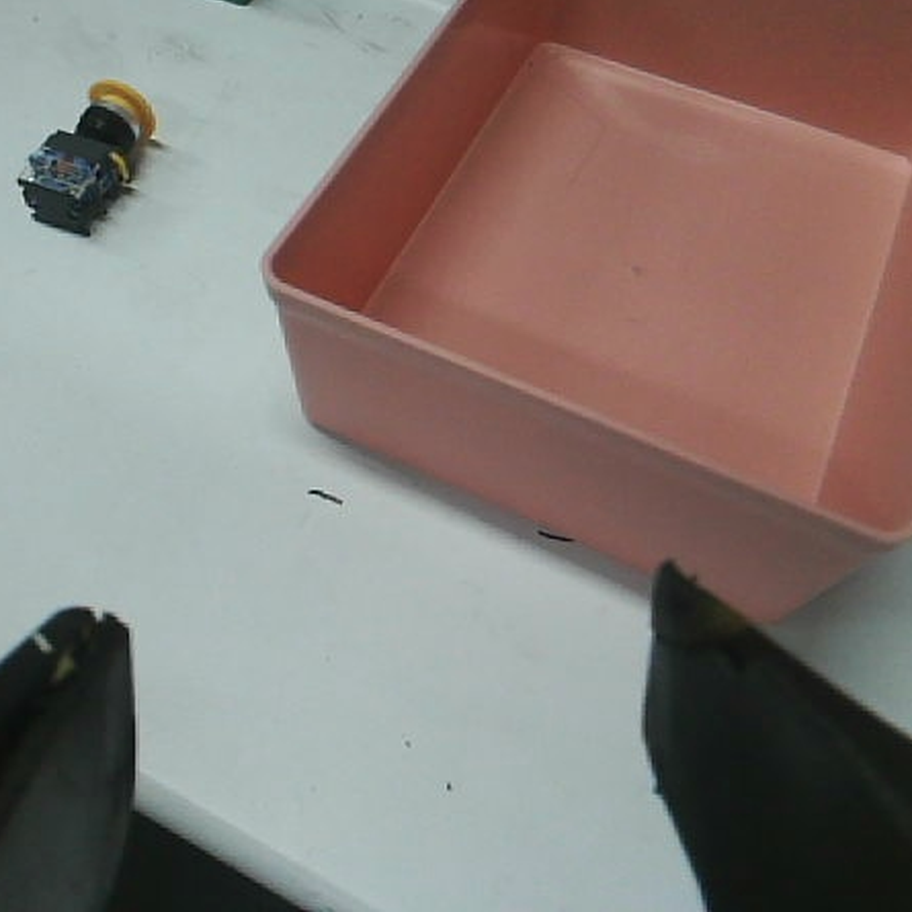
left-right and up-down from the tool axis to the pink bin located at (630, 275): Right: 126 millimetres, down: 48 millimetres.
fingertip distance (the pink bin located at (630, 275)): 413 millimetres.
